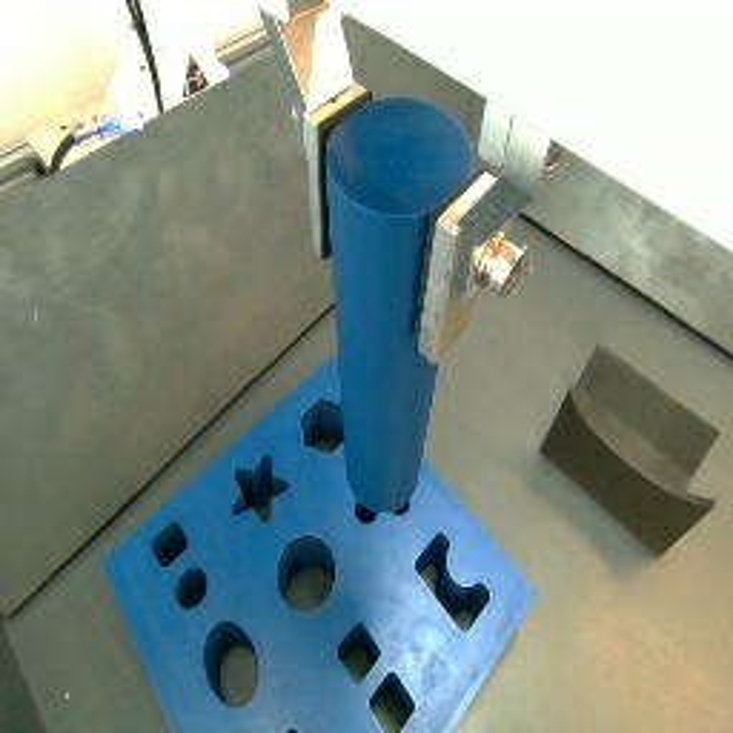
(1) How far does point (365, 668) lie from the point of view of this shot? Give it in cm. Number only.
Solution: 33.3
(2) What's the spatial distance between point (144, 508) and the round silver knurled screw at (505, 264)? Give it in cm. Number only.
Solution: 38.2
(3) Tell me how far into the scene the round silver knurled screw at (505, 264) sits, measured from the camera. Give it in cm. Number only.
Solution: 11.4
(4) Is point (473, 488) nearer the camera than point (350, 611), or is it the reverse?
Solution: point (350, 611)
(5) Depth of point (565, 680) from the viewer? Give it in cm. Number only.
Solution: 33.9
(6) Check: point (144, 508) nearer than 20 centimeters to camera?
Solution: no
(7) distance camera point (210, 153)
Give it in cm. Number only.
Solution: 44.0
